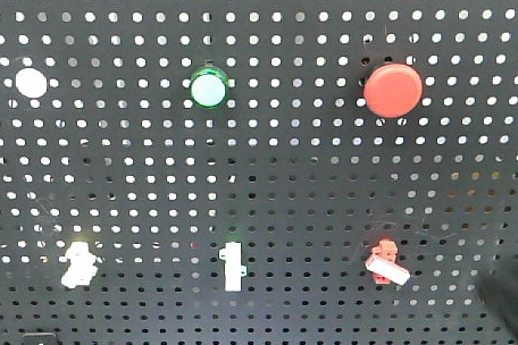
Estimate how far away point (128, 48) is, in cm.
38.8
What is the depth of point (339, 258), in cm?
46.8
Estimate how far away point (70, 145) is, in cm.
42.1
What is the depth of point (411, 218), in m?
0.455
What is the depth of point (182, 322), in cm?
50.4
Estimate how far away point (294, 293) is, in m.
0.486
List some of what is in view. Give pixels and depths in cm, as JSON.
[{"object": "green round push button", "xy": [209, 87], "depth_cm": 38.9}]
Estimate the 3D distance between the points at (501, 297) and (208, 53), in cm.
25.6
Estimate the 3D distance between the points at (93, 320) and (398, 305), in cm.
27.2
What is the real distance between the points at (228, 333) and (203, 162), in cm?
17.3
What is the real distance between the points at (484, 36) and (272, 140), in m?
0.166
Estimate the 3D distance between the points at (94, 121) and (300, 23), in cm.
16.5
